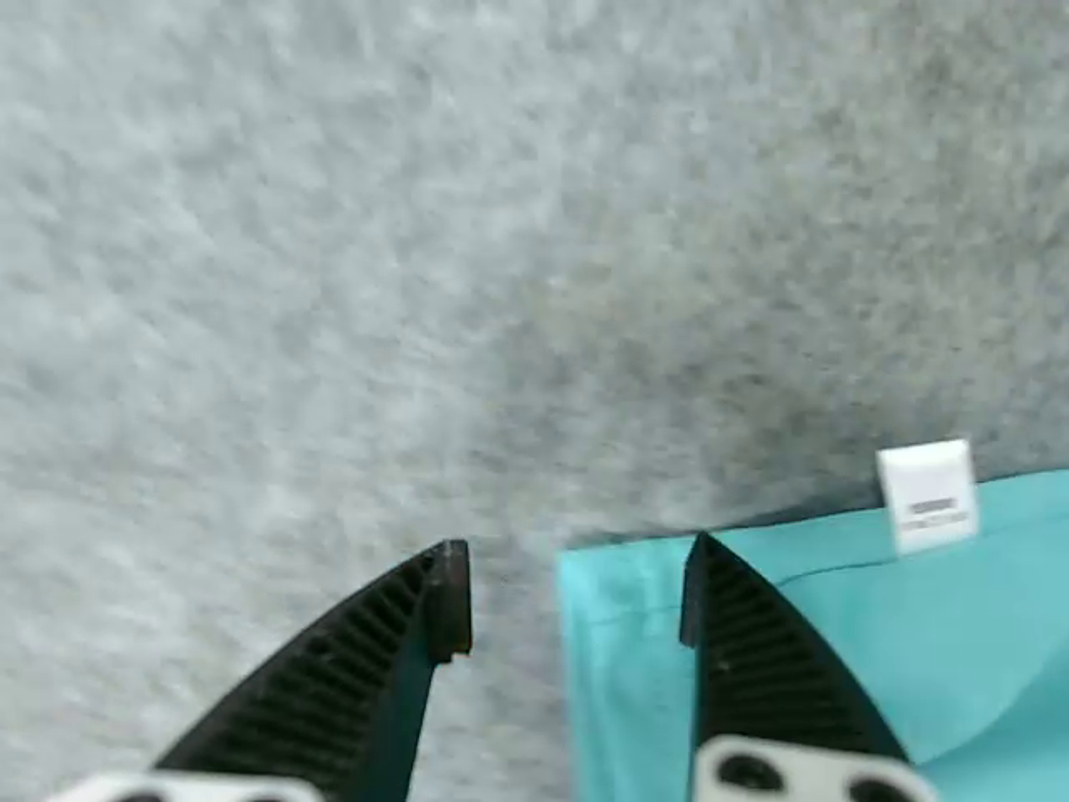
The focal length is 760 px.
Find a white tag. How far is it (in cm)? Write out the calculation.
Position in the image: (922, 495)
Opposite edges: (883, 504), (975, 488)
Size in pixels = √((975 - 883)² + (504 - 488)²) = 93 px
Real size ≈ 1.6 cm
Distance = focal length × real size / size in pixels = 760 × 1.6 / 93 = 13.1 cm
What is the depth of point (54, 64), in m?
0.112
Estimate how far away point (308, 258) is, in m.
0.123
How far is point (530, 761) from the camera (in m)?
0.164
